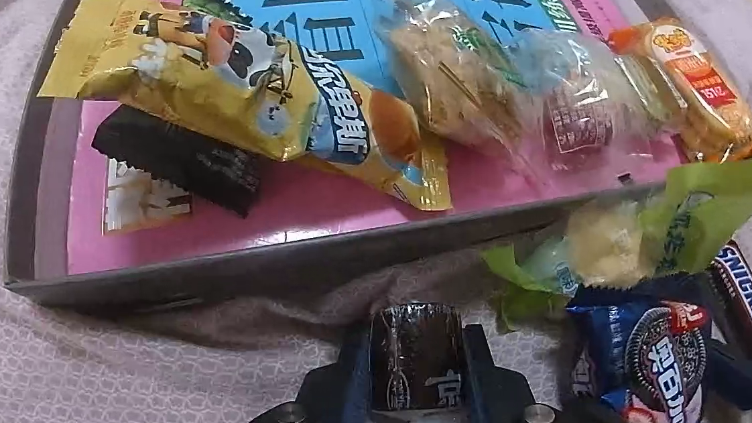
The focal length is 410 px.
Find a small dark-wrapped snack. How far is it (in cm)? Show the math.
Pixel: (415, 360)
Edges: (414, 301), (417, 413)
Size in the image = √((417 - 414)² + (413 - 301)²) = 112 px
True size ≈ 3.0 cm
Distance from the camera = focal length · true size / size in the image = 410 · 3.0 / 112 = 11.0 cm
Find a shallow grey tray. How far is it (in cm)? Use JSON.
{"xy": [268, 263], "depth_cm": 9.1}
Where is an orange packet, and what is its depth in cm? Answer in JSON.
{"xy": [704, 92], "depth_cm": 16.0}
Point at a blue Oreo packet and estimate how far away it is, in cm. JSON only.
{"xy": [657, 360], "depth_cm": 11.0}
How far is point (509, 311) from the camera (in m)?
0.13
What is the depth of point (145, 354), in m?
0.08
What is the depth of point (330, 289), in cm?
10.9
